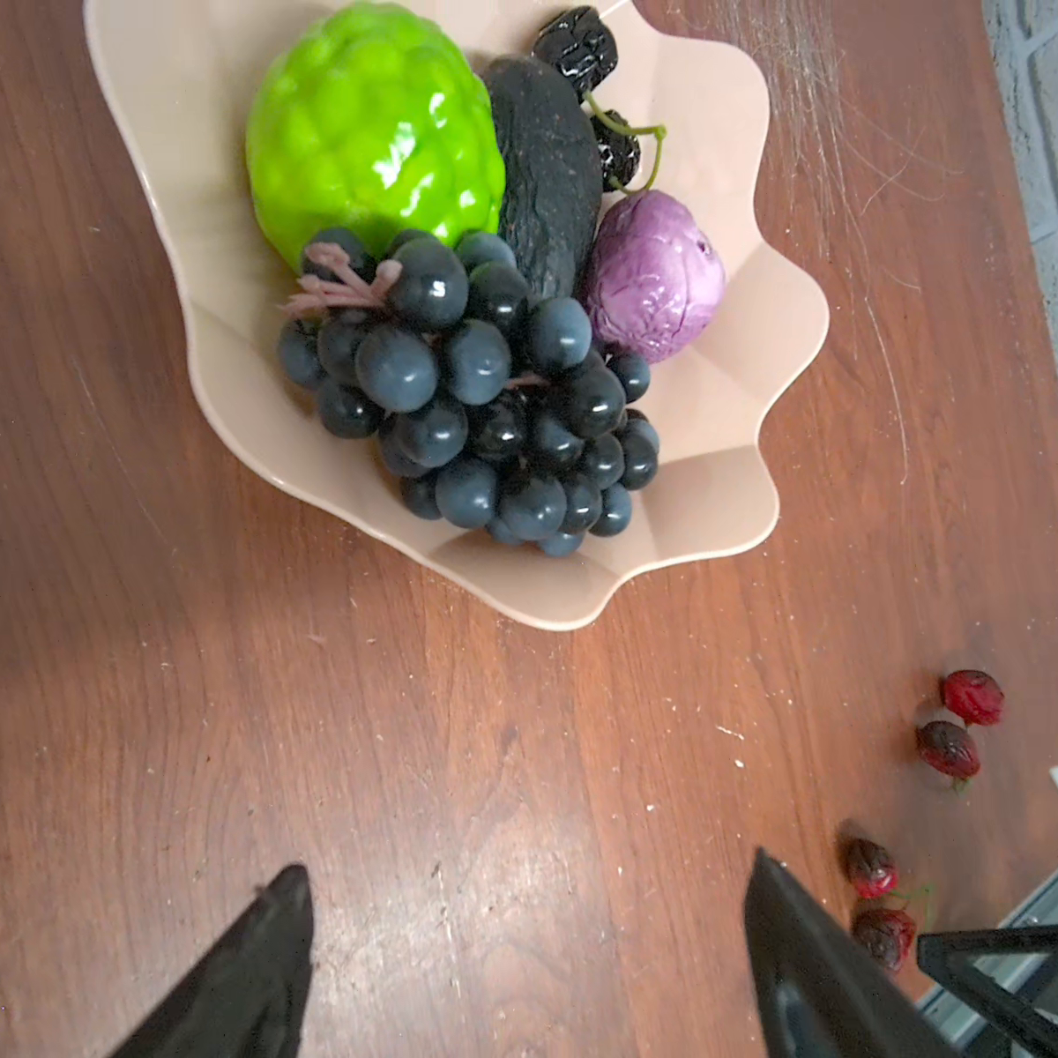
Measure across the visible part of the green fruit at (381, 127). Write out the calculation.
Actual span ≈ 6.8 cm
Opposite edges: (245, 150), (490, 110)
Span in pixels = √((490 − 245)² + (150 − 110)²) = 248 px
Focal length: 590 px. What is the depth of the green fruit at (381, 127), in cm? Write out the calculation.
Depth = focal length × actual span / span in pixels = 590 × 6.8 / 248 = 16.2 cm
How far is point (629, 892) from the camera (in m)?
0.258
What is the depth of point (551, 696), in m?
0.250
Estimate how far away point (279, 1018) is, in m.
0.081
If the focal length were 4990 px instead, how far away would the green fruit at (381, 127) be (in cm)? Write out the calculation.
Depth = focal length × actual span / span in pixels = 4990 × 6.8 / 248 = 136.8 cm
